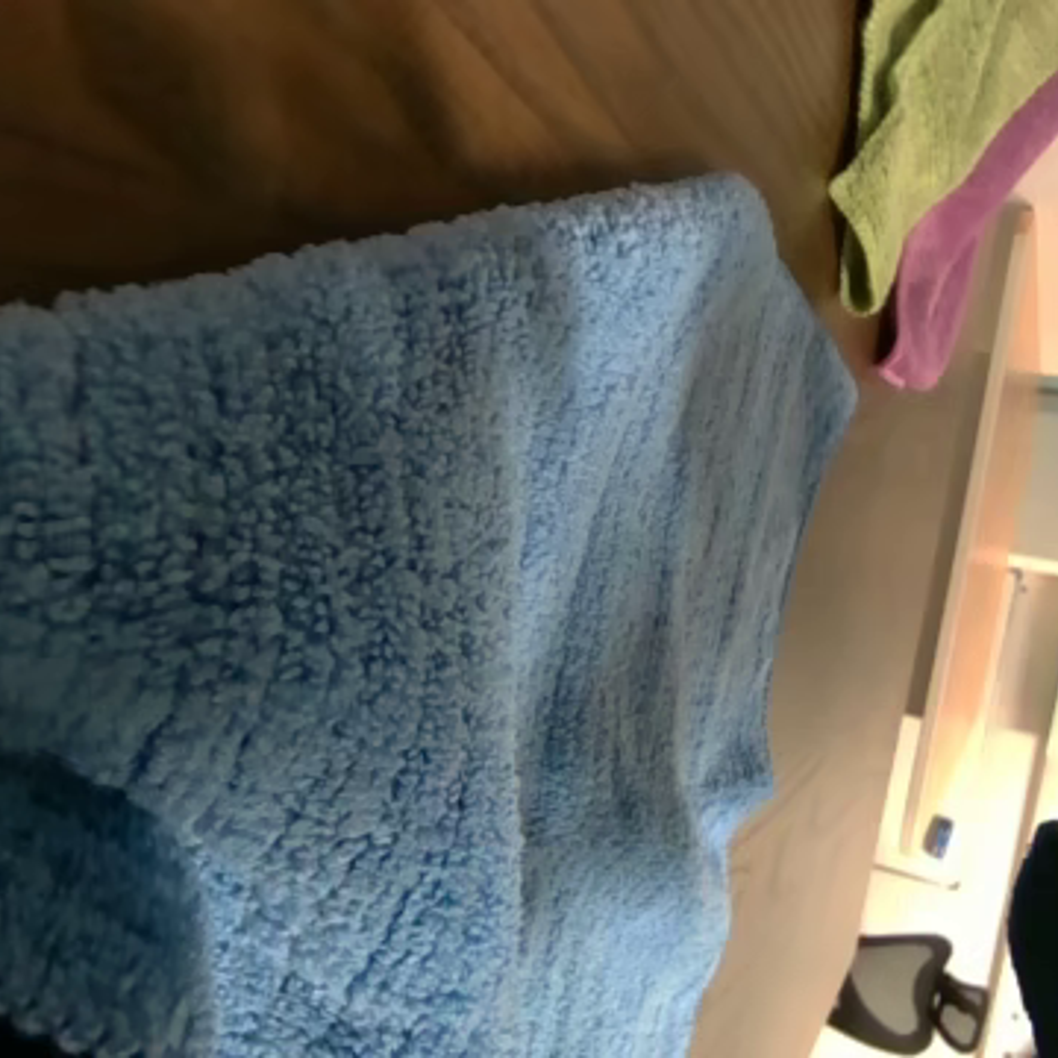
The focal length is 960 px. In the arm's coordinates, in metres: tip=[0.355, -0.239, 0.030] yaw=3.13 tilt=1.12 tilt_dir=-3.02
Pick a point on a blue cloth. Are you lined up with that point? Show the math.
Blue cloth: pixel (204, 606)
Spot straight below the gripper: (237, 759)
Error right in the picture ≈ -0.014 m
Error up in the picture ≈ 0.029 m
Picture right, in the arm's axes = (cos(yaw), sin(yaw)) = (cos(3.13), sin(3.13)) = (-1.000, 0.012)
Picture up, in the arm's axes = (-sin(yaw), cos(yaw)) = (-0.012, -1.000)
Move = error right × picture right + error up × picture up = -0.014 × (-1.000, 0.012) + 0.029 × (-0.012, -1.000) = (0.014, -0.029) m
New position = tip + move = (0.355, -0.239) + (0.014, -0.029) = (0.369, -0.268) m
Length of the move = √(0.014² + (-0.029)²) = 0.032 m
Lined up (within 0.02 m)? 0.032 ≥ 0.02, so no
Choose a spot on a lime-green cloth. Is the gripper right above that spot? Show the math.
Lime-green cloth: pixel (962, 57)
Spot straight below the gripper: (237, 759)
Error right in the picture ≈ 0.356 m
Error up in the picture ≈ 0.117 m
Picture right, in the arm's axes = (cos(yaw), sin(yaw)) = (cos(3.13), sin(3.13)) = (-1.000, 0.012)
Picture up, in the arm's axes = (-sin(yaw), cos(yaw)) = (-0.012, -1.000)
Move = error right × picture right + error up × picture up = 0.356 × (-1.000, 0.012) + 0.117 × (-0.012, -1.000) = (-0.357, -0.113) m
New position = tip + move = (0.355, -0.239) + (-0.357, -0.113) = (-0.002, -0.352) m
Length of the move = √((-0.357)² + (-0.113)²) = 0.374 m
Lined up (within 0.02 m)? 0.374 ≥ 0.02, so no
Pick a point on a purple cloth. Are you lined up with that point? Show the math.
Purple cloth: pixel (944, 239)
Spot straight below the gripper: (237, 759)
Error right in the picture ≈ 0.428 m
Error up in the picture ≈ 0.048 m
Picture right, in the arm's axes = (cos(yaw), sin(yaw)) = (cos(3.13), sin(3.13)) = (-1.000, 0.012)
Picture up, in the arm's axes = (-sin(yaw), cos(yaw)) = (-0.012, -1.000)
Move = error right × picture right + error up × picture up = 0.428 × (-1.000, 0.012) + 0.048 × (-0.012, -1.000) = (-0.429, -0.043) m
New position = tip + move = (0.355, -0.239) + (-0.429, -0.043) = (-0.074, -0.282) m
Length of the move = √((-0.429)² + (-0.043)²) = 0.431 m
Lined up (within 0.02 m)? 0.431 ≥ 0.02, so no
